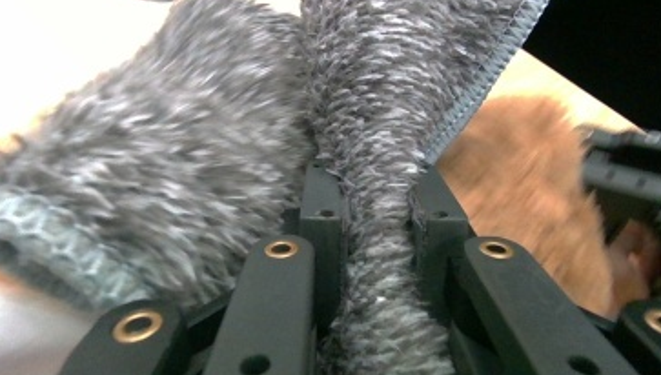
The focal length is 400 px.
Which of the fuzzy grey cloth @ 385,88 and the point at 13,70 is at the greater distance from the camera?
The point at 13,70.
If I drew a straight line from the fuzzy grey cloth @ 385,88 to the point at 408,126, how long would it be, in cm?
1.1cm.
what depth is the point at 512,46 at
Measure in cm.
10.3cm.
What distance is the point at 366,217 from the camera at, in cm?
9.0cm.
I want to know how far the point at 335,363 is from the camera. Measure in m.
0.081m.
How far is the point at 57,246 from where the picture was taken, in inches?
3.5in.
